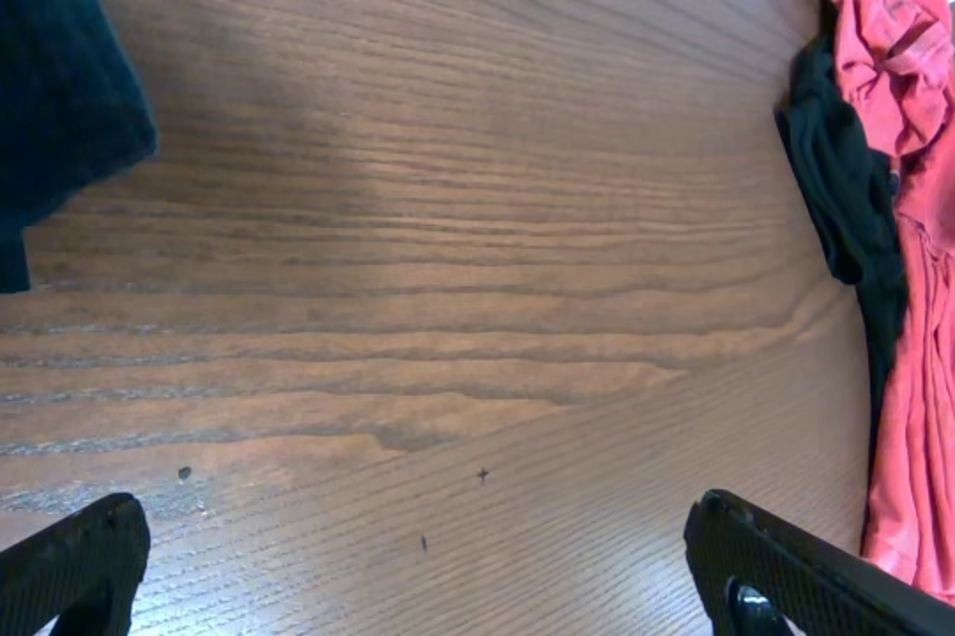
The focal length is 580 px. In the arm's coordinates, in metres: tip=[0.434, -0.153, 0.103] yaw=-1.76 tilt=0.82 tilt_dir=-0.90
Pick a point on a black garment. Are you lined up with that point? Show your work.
Black garment: at (0, 117)
Going straight down, the gripper lands at: (219, 457)
Gap right in the image ~ -0.061 m
Gap up in the image ~ 0.056 m
Image right, in the arm's axes = (cos(yaw), sin(yaw)) = (cos(-1.76), sin(-1.76)) = (-0.188, -0.982)
Image up, in the arm's axes = (-sin(yaw), cos(yaw)) = (0.982, -0.188)
Move = gap right * image right + gap up * image up = -0.061 * (-0.188, -0.982) + 0.056 * (0.982, -0.188) = (0.066, 0.049) m
New position = tip + move = (0.434, -0.153) + (0.066, 0.049) = (0.500, -0.104) m
Length of the move = sqrt(0.066**2 + 0.049**2) = 0.082 m
Lined up (within 0.02 m)? 0.082 >= 0.02, so no
